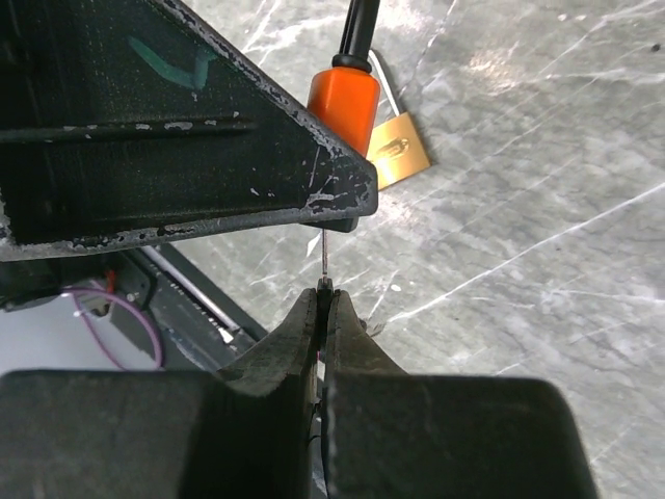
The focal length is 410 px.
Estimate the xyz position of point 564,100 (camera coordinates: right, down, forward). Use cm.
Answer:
(15.0, -9.8, 27.0)

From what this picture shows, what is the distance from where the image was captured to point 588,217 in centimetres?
27.9

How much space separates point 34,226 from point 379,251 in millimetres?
289

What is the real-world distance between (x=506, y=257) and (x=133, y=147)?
0.920 ft

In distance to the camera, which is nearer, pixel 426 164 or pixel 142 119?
pixel 142 119

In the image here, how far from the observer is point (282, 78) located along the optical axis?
35.8cm

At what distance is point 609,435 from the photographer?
305mm

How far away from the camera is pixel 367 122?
0.108m

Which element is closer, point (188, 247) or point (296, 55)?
point (296, 55)

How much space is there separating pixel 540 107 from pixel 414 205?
0.113 metres

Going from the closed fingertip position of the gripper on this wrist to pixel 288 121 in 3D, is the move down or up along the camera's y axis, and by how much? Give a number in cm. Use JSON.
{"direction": "up", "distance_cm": 4.8}

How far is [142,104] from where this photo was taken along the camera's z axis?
0.288 feet

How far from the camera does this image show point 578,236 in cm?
28.4

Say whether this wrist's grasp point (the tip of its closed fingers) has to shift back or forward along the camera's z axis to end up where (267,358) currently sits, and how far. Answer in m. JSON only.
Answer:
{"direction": "back", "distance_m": 0.065}

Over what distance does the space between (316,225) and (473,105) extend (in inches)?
9.17

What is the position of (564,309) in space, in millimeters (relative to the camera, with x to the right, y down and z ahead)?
(166, 46, 299)

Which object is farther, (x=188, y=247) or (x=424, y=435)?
(x=188, y=247)

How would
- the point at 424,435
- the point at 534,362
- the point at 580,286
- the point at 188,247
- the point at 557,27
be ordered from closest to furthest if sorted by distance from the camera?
the point at 424,435 → the point at 557,27 → the point at 580,286 → the point at 534,362 → the point at 188,247

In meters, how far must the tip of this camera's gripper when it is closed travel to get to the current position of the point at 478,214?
0.201

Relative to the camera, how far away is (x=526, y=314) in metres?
0.312

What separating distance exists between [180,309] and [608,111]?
1.495ft

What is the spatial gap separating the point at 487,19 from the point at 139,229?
285 mm

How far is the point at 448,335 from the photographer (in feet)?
1.127

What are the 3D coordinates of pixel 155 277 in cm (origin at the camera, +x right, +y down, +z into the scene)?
(-22.3, 3.6, 49.1)

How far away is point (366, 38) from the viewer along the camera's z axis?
0.350 feet

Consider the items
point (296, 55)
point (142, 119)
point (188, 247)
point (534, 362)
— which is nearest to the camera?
point (142, 119)

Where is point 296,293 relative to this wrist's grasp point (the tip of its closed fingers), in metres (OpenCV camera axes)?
(-0.038, 0.027, 0.256)
